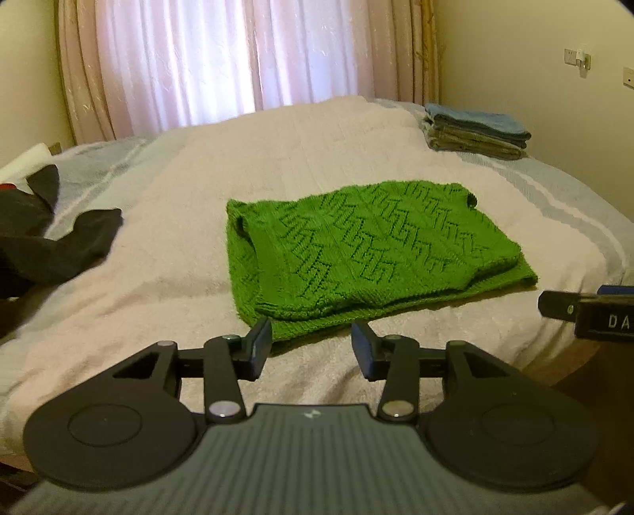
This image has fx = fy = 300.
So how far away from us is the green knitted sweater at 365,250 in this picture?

358 mm.

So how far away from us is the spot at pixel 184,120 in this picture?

1591 mm.

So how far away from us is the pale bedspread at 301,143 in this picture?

829 mm.

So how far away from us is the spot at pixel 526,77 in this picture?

1130 mm.

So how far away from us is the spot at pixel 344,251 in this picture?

360 mm.

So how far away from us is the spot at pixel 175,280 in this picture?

366 mm.

